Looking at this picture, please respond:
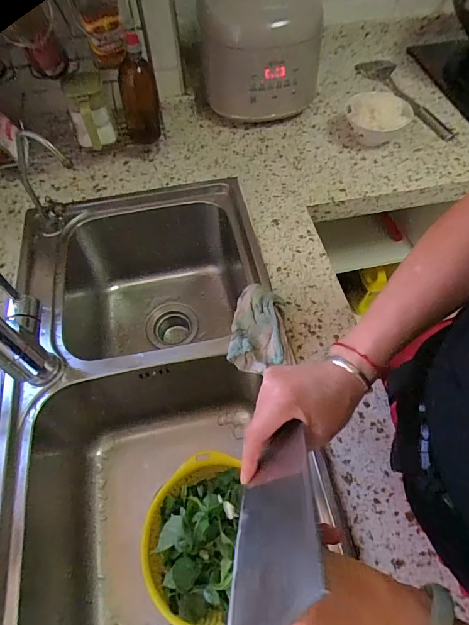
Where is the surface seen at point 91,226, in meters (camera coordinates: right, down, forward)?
(-0.268, -0.162, 0.720)

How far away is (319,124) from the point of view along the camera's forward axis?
0.840m

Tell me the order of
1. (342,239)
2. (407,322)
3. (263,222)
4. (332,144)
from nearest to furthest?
(407,322), (263,222), (332,144), (342,239)

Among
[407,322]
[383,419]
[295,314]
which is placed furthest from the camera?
[295,314]

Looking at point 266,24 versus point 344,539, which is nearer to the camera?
point 344,539

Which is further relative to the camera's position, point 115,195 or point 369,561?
point 115,195

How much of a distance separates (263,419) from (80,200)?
23.06 inches

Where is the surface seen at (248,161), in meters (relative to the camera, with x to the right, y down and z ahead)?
(0.029, -0.305, 0.779)

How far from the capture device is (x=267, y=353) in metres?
0.540

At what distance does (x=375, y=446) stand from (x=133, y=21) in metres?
0.773

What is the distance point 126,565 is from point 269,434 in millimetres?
451

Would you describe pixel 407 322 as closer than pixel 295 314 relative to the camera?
Yes

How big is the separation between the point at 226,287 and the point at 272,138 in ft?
1.086

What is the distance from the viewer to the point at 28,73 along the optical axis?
26.17 inches

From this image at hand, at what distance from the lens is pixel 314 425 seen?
32.5 cm

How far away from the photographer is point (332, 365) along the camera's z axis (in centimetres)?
36.1

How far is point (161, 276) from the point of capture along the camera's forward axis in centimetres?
84.2

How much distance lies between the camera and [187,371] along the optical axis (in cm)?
59.2

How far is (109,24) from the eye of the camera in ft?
1.904

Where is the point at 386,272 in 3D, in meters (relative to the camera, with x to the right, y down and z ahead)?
(0.458, -0.120, 1.160)

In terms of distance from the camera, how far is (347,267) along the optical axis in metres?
1.026

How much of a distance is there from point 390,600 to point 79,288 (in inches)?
28.68

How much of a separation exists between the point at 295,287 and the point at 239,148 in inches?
14.49
